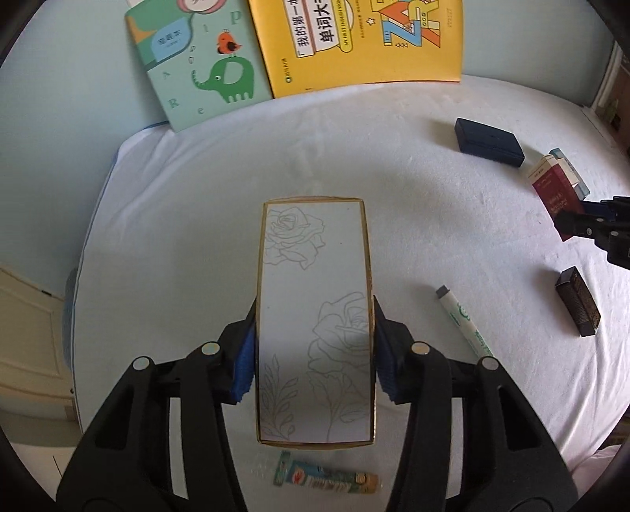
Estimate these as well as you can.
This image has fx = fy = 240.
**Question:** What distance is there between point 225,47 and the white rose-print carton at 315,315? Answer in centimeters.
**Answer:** The Euclidean distance from point 225,47 to the white rose-print carton at 315,315 measures 36.4 centimeters.

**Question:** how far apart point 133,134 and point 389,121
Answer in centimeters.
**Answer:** Point 133,134 and point 389,121 are 47.0 centimeters apart.

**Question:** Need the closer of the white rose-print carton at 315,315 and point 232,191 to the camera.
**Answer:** Of the white rose-print carton at 315,315 and point 232,191, the shallower in depth is the white rose-print carton at 315,315.

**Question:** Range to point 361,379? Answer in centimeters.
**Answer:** Point 361,379 lies at roughly 8.2 centimeters from the camera.

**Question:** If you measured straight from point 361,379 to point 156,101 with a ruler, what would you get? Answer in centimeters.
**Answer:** Going straight from point 361,379 to point 156,101 covers 48.8 centimeters.

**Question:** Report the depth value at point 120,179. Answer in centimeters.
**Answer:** Along the camera's viewing axis, point 120,179 is 31.1 centimeters out.

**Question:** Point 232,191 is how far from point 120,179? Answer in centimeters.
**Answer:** Straight-line distance, point 120,179 to point 232,191: 26.4 centimeters.

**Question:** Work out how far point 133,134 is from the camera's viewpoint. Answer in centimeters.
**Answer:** The image puts point 133,134 at a depth of 34.6 centimeters.

